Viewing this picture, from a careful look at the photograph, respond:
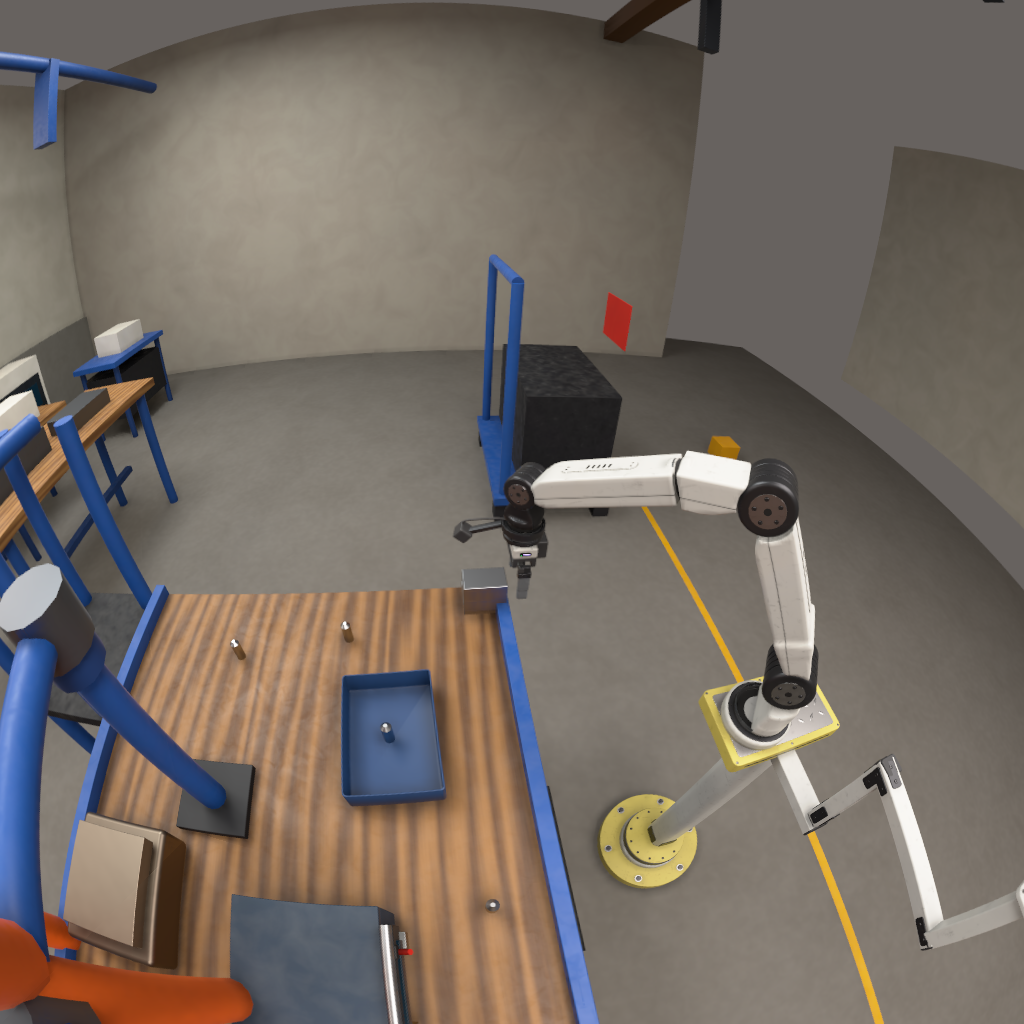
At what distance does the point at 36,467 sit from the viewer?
1437 millimetres

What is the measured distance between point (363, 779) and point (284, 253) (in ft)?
17.13

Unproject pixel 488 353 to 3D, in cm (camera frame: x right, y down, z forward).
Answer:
(-15.8, -106.8, 305.8)

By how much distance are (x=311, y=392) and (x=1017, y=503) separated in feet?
26.39

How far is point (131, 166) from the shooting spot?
9.833ft

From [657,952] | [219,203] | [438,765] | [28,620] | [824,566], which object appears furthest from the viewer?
[219,203]

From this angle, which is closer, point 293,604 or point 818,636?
point 293,604

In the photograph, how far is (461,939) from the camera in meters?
0.53

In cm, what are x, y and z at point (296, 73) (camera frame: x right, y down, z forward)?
(-218.2, -443.9, 293.9)

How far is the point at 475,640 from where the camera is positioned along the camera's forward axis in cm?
103.6

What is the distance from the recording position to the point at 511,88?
11.329 feet

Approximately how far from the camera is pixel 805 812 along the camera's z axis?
572 millimetres

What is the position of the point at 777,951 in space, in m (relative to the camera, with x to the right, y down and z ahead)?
(0.917, 1.519, 0.931)

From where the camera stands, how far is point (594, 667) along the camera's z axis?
1974mm

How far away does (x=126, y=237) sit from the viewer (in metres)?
3.49

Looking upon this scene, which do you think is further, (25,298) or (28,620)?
(25,298)

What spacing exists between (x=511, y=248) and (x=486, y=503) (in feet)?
10.79

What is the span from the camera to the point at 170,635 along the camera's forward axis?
93.4 centimetres

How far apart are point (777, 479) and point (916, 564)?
351.6 centimetres

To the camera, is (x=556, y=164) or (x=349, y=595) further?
(x=556, y=164)

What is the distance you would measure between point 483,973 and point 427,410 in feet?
12.50

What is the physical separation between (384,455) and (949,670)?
404.4 cm

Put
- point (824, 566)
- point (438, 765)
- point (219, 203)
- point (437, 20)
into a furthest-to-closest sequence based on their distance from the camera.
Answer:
1. point (219, 203)
2. point (437, 20)
3. point (824, 566)
4. point (438, 765)
